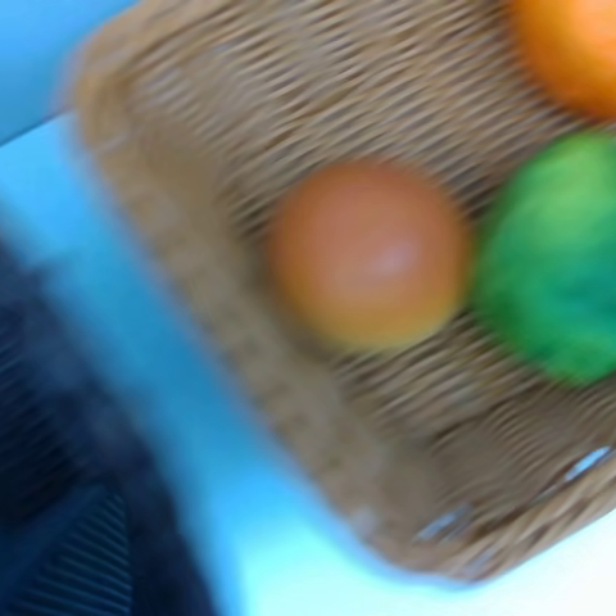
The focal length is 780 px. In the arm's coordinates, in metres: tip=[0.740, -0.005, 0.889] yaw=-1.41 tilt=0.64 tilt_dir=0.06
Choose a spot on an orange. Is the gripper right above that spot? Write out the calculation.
Orange: at (611, 58)
Going straight down, the gripper lands at: (342, 499)
Error right in the image ≈ 0.095 m
Error up in the image ≈ 0.149 m
Image right, in the arm's axes = (cos(yaw), sin(yaw)) = (cos(-1.41), sin(-1.41)) = (0.160, -0.987)
Image up, in the arm's axes = (-sin(yaw), cos(yaw)) = (0.987, 0.160)
Move = error right × image right + error up × image up = 0.095 × (0.160, -0.987) + 0.149 × (0.987, 0.160) = (0.162, -0.070) m
Target = tip + move = (0.740, -0.005) + (0.162, -0.070) = (0.902, -0.075) m
Length of the move = √(0.162² + (-0.070)²) = 0.176 m
Lined up (within 0.02 m)? 0.176 ≥ 0.02, so no
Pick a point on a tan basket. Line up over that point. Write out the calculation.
Tan basket: at (297, 102)
Going straight down, the gripper lands at: (342, 499)
Error right in the image ≈ -0.015 m
Error up in the image ≈ 0.146 m
Image right, in the arm's axes = (cos(yaw), sin(yaw)) = (cos(-1.41), sin(-1.41)) = (0.160, -0.987)
Image up, in the arm's axes = (-sin(yaw), cos(yaw)) = (0.987, 0.160)
Move = error right × image right + error up × image up = -0.015 × (0.160, -0.987) + 0.146 × (0.987, 0.160) = (0.142, 0.038) m
Target = tip + move = (0.740, -0.005) + (0.142, 0.038) = (0.882, 0.033) m
Length of the move = √(0.142² + 0.038²) = 0.147 m
Lined up before the move (within 0.02 m)? 0.147 ≥ 0.02, so no
